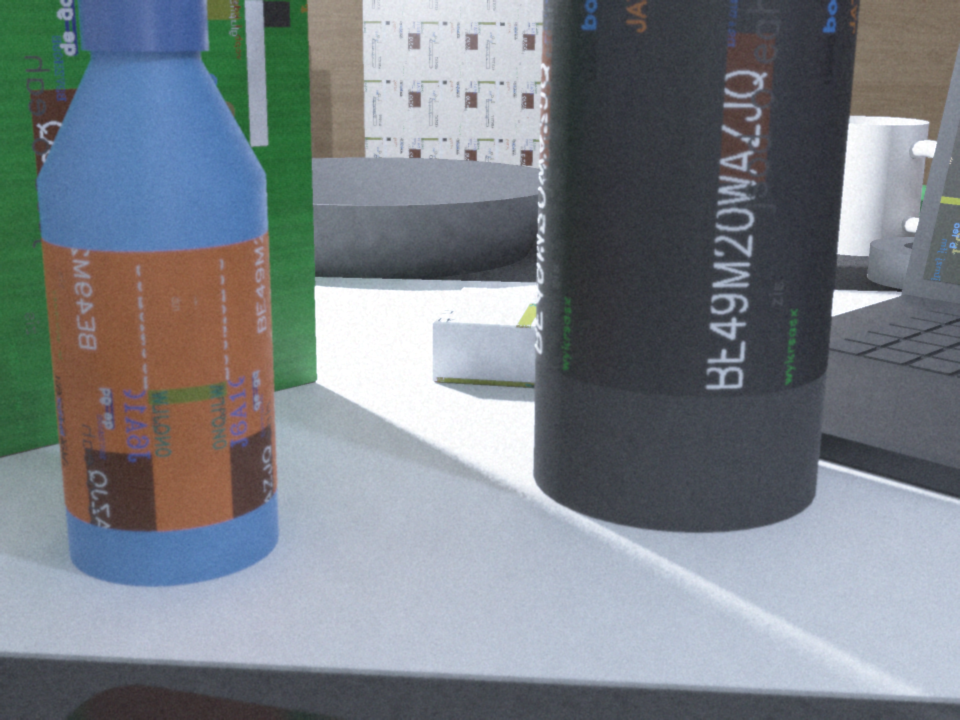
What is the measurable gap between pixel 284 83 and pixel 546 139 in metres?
0.14

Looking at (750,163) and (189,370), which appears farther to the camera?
(750,163)

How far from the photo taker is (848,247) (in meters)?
0.77

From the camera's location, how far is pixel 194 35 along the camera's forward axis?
0.953 ft

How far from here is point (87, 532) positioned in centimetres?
30.8

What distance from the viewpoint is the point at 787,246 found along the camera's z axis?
32.5cm

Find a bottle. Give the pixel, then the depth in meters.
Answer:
(159, 308), 0.287 meters

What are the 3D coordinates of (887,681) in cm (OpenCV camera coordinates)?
(8.9, 7.0, 26.5)

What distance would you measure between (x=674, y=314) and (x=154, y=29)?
14.9 centimetres

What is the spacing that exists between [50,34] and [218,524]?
173 mm

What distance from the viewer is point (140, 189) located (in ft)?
0.92

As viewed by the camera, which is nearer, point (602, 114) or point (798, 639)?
point (798, 639)

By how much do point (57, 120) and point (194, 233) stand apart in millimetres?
127

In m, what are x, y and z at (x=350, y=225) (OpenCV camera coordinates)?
(-0.070, -0.072, 0.653)

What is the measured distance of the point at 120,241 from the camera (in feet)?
0.93

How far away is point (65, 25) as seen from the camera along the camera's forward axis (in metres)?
0.38

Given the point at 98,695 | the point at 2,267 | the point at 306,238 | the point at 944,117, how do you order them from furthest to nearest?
the point at 944,117, the point at 306,238, the point at 2,267, the point at 98,695

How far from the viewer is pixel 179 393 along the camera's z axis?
0.29 meters
